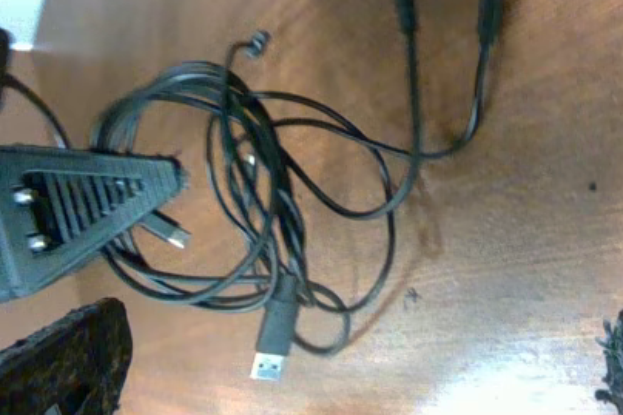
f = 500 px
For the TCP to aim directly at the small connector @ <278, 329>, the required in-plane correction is 42 millimetres left and 91 millimetres down.
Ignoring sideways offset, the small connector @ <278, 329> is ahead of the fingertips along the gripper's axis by 91 millimetres.
